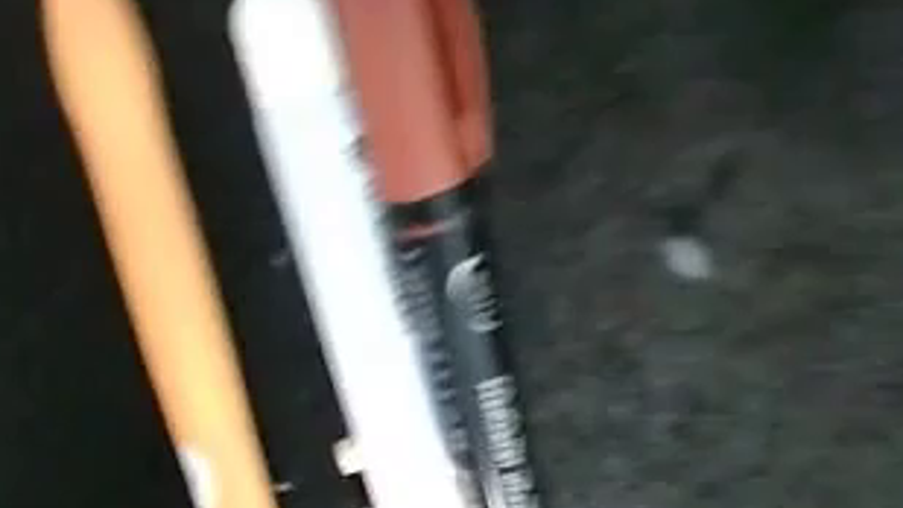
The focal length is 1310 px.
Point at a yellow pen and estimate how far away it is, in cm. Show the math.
Pixel: (159, 293)
Endpoints: (122, 301), (215, 274)
Size in pixels = sqrt((215 - 122)^2 + (301 - 274)^2) = 97 px
Real size ≈ 1.4 cm
Distance = focal length * real size / size in pixels = 1310 * 1.4 / 97 = 18.9 cm
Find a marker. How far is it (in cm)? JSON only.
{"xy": [439, 173], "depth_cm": 18.1}
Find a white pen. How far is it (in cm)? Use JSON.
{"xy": [352, 348], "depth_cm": 19.3}
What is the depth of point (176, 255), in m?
0.189
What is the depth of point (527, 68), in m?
0.183
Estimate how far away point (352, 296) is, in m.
0.190
